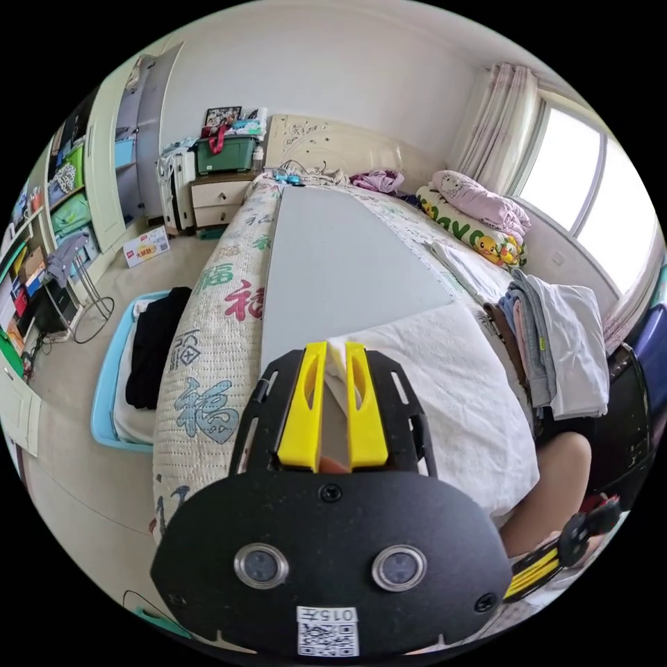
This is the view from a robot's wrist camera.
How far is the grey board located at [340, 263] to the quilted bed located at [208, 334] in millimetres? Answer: approximately 345 mm
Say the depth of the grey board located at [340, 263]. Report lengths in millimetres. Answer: approximately 471 mm
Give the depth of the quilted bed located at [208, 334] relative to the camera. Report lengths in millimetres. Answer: approximately 280 mm
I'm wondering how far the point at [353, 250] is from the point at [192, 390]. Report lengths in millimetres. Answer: approximately 523 mm
